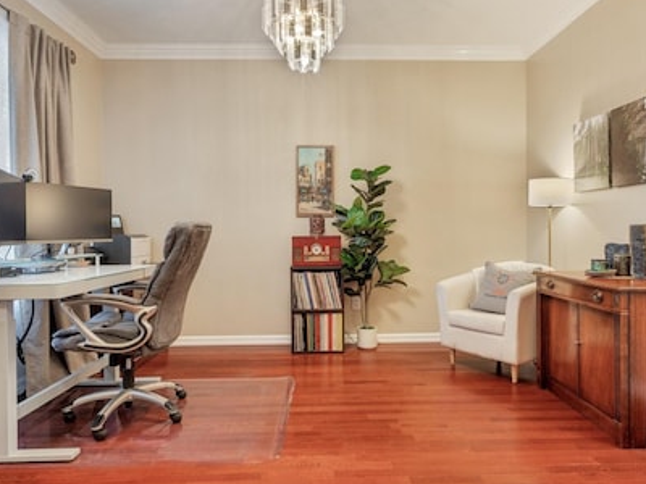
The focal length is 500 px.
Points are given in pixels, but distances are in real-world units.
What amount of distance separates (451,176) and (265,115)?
5.88 feet

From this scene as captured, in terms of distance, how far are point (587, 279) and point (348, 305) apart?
7.53 feet

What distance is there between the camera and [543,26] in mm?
3987

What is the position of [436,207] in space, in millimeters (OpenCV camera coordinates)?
(1047, -324, 4618)

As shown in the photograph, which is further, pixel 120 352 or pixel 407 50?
pixel 407 50

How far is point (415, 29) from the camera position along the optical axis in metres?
4.07

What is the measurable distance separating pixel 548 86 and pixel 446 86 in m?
0.87

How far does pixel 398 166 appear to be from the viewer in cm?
460

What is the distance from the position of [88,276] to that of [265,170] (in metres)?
2.35

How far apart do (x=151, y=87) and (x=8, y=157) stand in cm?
169

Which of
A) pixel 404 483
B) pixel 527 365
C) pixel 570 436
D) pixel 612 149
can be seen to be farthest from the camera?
pixel 527 365

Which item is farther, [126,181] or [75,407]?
[126,181]

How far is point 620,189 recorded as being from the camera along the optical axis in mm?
3120

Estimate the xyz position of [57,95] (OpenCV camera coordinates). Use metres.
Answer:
(-1.88, -1.04, 3.56)

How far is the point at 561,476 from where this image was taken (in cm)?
211

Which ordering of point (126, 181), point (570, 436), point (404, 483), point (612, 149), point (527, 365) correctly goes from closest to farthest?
point (404, 483) → point (570, 436) → point (612, 149) → point (527, 365) → point (126, 181)

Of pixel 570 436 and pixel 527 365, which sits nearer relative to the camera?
pixel 570 436

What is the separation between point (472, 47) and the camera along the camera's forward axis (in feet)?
14.8

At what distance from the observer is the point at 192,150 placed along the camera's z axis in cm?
457

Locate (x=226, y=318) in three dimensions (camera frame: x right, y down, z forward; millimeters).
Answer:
(-873, 692, 4612)

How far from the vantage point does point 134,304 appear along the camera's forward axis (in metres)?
2.61

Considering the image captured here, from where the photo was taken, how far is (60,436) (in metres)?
2.60

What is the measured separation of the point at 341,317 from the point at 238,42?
2.54 meters
